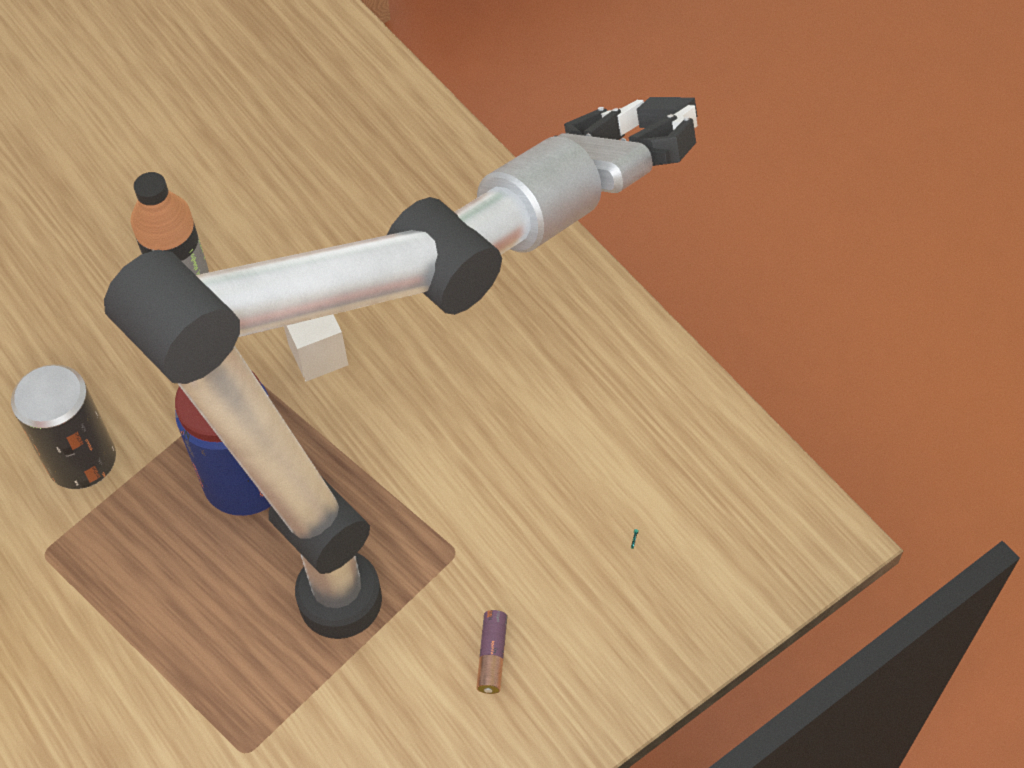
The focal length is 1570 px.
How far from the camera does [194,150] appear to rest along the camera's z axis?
1693 millimetres

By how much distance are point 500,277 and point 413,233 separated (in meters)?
0.534

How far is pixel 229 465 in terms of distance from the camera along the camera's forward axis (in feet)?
4.491

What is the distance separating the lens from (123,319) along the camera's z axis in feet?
3.086

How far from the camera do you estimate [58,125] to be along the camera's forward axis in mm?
1716

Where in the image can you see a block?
[317,346]

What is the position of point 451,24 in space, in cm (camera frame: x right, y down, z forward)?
(-10.4, -61.6, 268.8)

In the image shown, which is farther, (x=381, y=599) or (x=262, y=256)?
(x=262, y=256)

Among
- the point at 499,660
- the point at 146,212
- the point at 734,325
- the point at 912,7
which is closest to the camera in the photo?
the point at 499,660

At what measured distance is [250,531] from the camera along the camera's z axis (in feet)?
4.746

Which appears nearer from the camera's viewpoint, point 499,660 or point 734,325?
point 499,660

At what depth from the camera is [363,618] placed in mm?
1369

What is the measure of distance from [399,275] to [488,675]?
0.447 meters

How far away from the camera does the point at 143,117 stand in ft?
5.642

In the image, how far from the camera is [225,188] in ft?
5.459

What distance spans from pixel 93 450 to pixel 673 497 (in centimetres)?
53.5

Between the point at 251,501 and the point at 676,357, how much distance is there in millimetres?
434

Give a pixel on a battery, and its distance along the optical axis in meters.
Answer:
(492, 652), 1.356 meters

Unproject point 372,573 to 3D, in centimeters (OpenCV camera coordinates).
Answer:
(-12.3, 16.7, 138.3)
